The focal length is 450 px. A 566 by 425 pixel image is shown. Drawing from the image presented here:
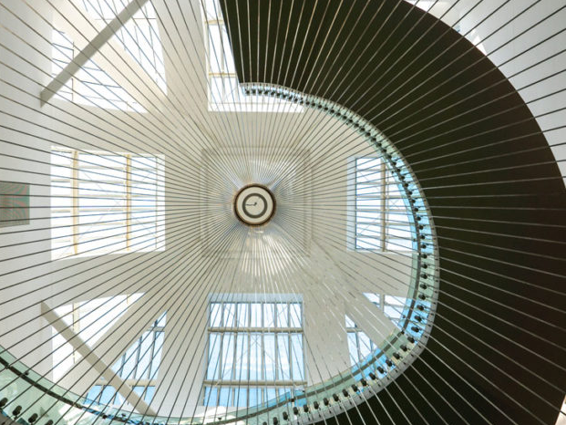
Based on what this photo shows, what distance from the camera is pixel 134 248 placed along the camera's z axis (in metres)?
7.53

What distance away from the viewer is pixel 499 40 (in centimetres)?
603

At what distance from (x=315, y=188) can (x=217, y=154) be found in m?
1.17

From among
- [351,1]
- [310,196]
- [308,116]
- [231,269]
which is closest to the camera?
[351,1]

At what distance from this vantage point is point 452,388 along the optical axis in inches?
111

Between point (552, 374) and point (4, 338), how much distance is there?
5.77 meters

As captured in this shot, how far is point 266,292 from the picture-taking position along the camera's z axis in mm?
5395

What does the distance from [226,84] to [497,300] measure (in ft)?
19.6

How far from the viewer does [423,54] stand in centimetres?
278

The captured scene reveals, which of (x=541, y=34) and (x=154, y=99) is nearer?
(x=541, y=34)

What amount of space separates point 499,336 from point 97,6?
6.91 meters

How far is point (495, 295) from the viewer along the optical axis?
2996 millimetres

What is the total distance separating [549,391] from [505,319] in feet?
1.97

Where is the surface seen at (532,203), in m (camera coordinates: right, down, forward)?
(1.62, -0.06, 3.05)

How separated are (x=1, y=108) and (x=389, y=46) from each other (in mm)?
4926

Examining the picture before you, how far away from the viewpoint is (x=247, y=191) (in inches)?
175

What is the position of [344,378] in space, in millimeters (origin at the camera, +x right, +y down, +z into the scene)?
(436, 1188, 3288)

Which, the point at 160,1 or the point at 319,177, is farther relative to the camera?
the point at 160,1

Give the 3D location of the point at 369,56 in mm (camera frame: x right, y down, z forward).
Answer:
(555, -1014, 2966)

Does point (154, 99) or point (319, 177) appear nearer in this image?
point (319, 177)

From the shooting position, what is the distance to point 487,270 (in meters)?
2.95

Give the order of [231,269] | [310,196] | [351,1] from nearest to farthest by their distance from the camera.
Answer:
[351,1] → [310,196] → [231,269]

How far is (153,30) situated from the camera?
285 inches
